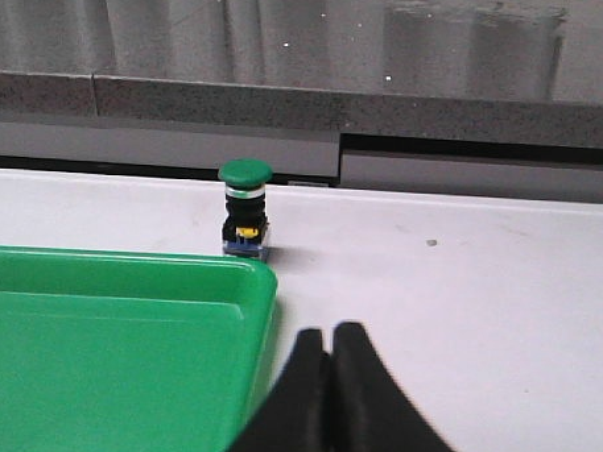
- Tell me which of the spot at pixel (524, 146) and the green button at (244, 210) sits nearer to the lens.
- The green button at (244, 210) is closest.
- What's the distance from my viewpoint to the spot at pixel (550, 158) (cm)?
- Close to 59.5 centimetres.
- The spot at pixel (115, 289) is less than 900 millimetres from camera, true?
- Yep
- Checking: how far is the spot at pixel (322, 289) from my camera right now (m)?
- It's roughly 0.471 metres from the lens.
